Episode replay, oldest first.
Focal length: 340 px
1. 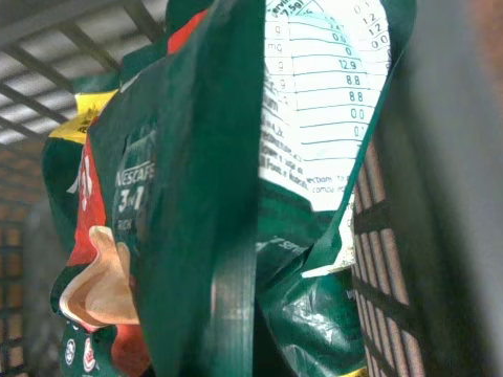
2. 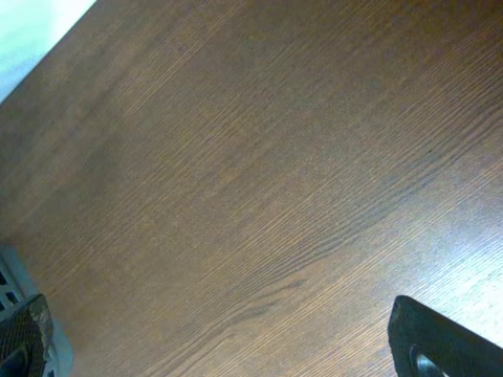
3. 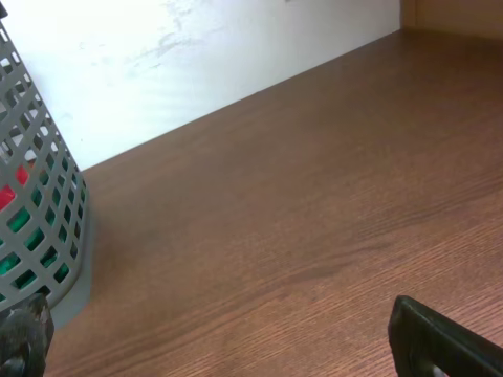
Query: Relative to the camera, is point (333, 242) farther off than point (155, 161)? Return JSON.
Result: {"answer": false}
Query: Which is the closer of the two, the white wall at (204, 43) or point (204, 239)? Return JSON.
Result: {"answer": "point (204, 239)"}
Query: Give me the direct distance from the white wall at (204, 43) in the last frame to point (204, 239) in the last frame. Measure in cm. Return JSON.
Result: {"answer_cm": 35.4}
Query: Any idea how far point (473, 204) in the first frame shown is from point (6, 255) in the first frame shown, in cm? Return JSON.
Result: {"answer_cm": 43.9}
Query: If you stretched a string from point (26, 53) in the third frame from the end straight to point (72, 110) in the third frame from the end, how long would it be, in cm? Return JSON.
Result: {"answer_cm": 6.4}
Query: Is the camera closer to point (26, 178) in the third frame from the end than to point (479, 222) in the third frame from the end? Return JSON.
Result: {"answer": false}
